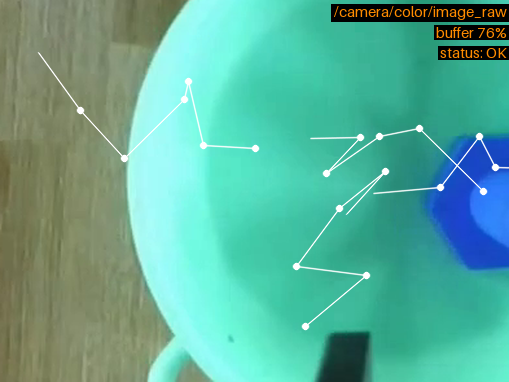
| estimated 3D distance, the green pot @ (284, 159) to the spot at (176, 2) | 6 centimetres |
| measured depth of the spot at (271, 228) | 32 centimetres |
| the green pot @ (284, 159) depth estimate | 32 centimetres |
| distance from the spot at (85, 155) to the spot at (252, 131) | 5 centimetres |
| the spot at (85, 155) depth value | 32 centimetres |
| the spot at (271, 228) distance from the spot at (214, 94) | 5 centimetres |
